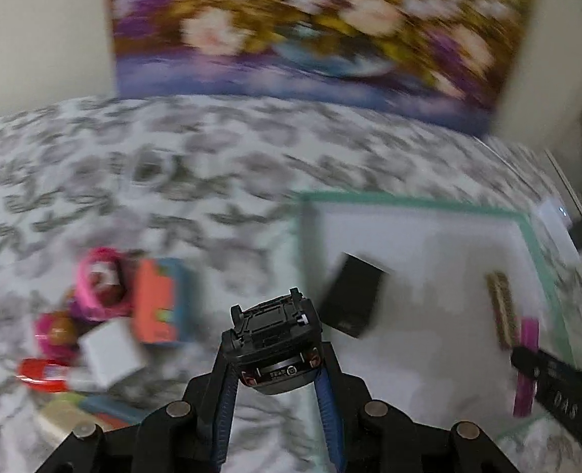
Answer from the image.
From where this photo was taken, how far away is the floral tablecloth at 21,207? A rough figure will do. Say it as you would aloud.
Answer: twenty-six centimetres
Check if the spot at 199,270 is closer to camera than the small black toy car at 274,347. Return a boolean.
Answer: false
Please compute the straight-line distance between the flower painting at 315,9 and the small black toy car at 274,347. A rough figure will do. Say it as you would aloud.
Answer: forty centimetres
how far away is the lighter at 524,397 from the camera in this shot
A rough figure will do. Say it as you would aloud.
Answer: sixteen centimetres
how far away is the lighter at 524,397 from the floral tablecloth at 21,207
A rough figure will do. Say it as you would aloud.
Answer: fifty-three centimetres
How far away from the viewer does the spot at 406,240 sit? A rough figure will do. Say it as you would aloud.
Answer: twenty-nine centimetres
whats closer to the camera the flower painting at 315,9 or the spot at 29,338
Answer: the spot at 29,338
Measured from the camera, is the spot at 439,404 farther than the spot at 224,53? Return a boolean.
Answer: false
